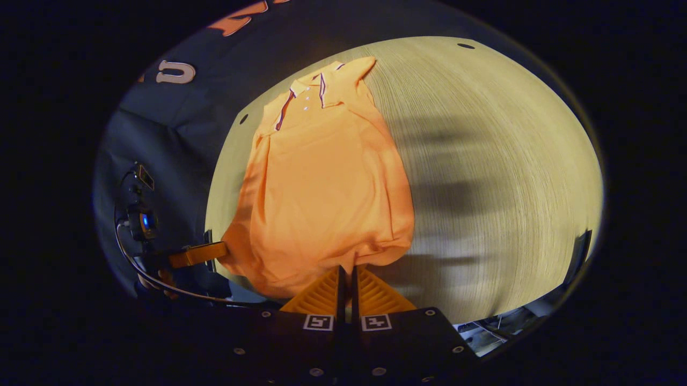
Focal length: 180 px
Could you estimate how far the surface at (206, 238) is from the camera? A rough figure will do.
Depth: 16 inches.

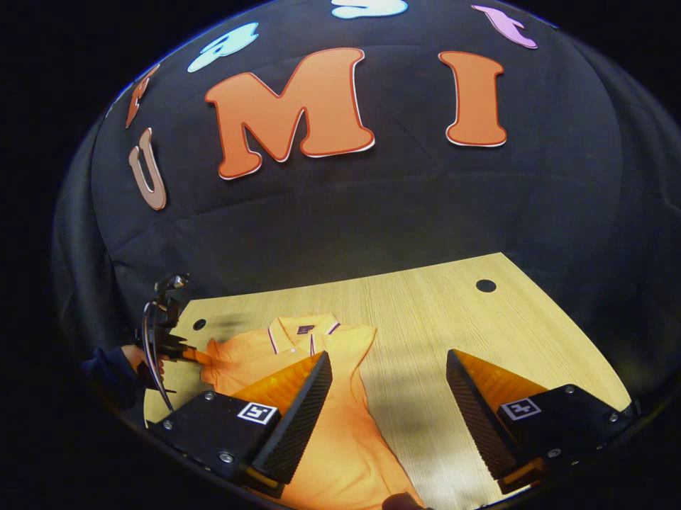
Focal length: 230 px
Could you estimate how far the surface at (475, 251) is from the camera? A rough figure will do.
Depth: 22 inches.

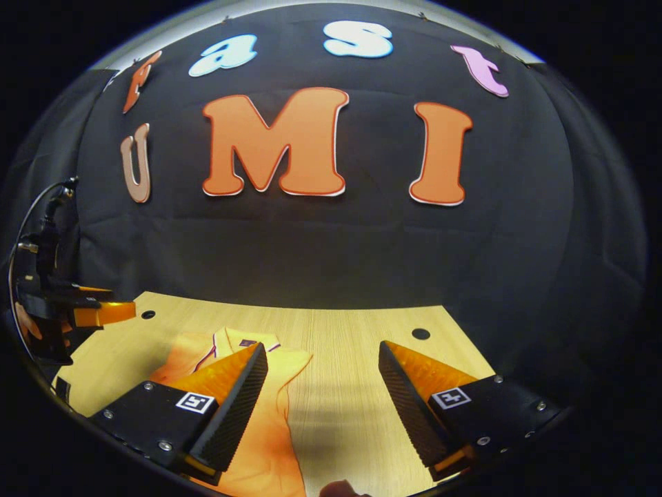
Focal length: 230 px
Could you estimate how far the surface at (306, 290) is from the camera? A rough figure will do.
Depth: 24 inches.

